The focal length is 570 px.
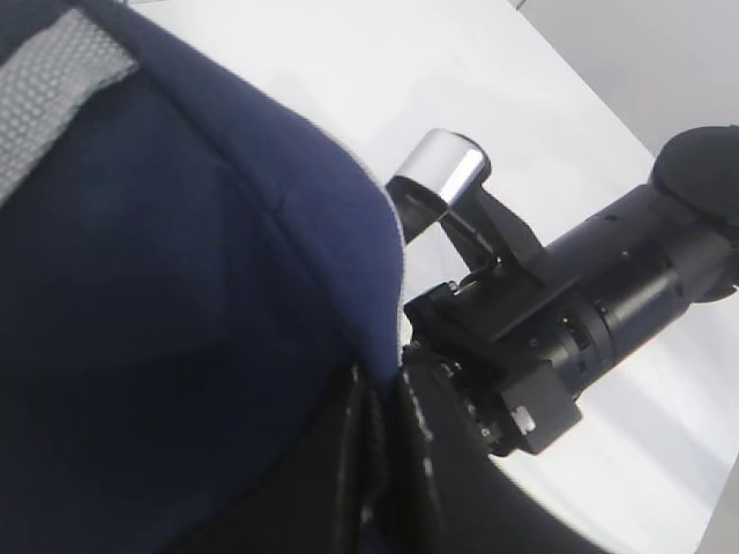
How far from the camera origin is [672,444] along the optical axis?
1.644ft

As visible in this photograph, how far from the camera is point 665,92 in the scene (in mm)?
725

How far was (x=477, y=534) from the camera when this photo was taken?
6.3cm

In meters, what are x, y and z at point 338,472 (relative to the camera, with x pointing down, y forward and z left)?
(0.029, 0.077, 0.004)

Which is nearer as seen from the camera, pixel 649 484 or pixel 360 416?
pixel 360 416

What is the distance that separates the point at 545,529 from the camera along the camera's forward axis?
65mm

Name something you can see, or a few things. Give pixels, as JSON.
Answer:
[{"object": "blue fabric", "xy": [174, 290]}]

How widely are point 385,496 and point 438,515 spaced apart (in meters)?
0.034

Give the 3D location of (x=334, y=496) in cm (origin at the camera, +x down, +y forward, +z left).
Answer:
(3.0, 7.2, 0.4)

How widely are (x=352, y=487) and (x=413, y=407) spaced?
2.1 centimetres

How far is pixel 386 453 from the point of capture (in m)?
0.100

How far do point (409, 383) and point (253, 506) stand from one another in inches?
1.65

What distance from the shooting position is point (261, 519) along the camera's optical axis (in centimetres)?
6.6

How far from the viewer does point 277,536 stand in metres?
0.063

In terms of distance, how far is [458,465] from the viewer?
8.0cm

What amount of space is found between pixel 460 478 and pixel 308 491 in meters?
0.020
